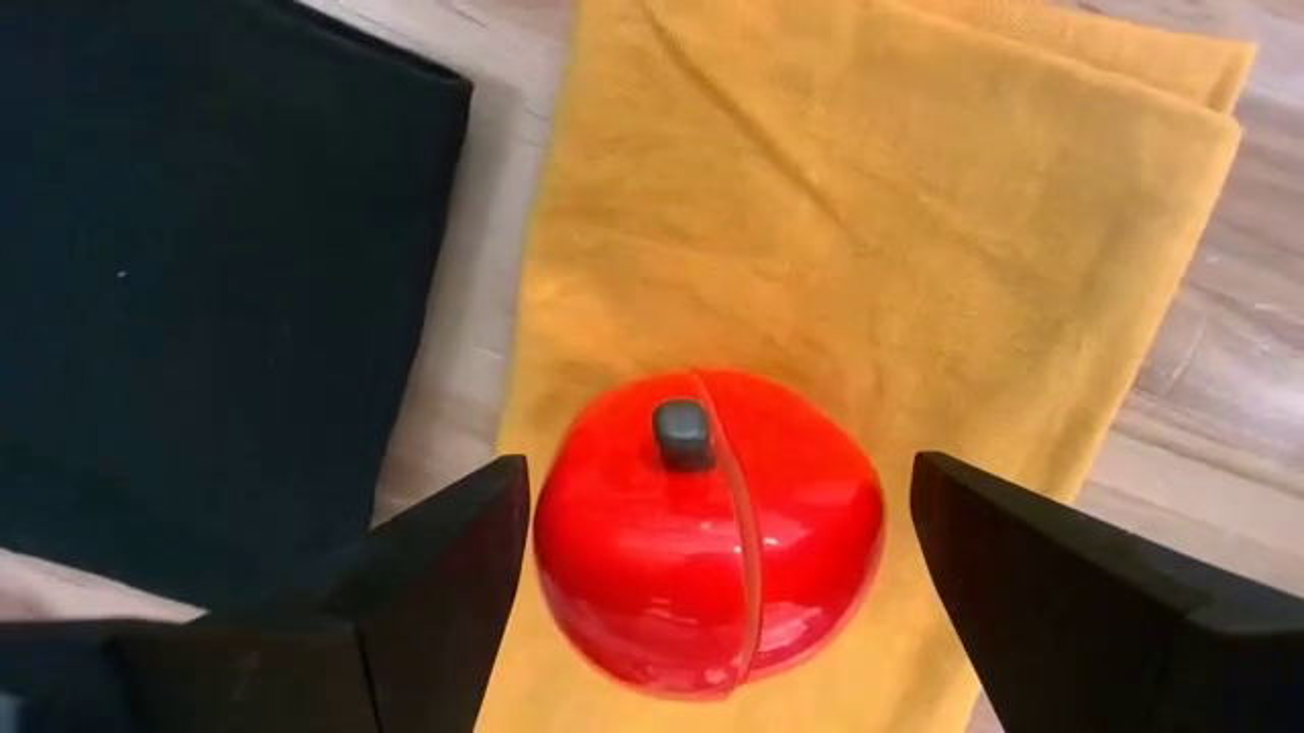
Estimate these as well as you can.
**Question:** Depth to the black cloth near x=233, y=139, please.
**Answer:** Somewhere near 12.1cm.

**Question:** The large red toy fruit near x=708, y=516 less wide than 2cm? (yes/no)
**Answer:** no

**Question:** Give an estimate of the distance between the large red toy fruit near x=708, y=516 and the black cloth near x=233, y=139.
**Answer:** Straight line: 11.0cm.

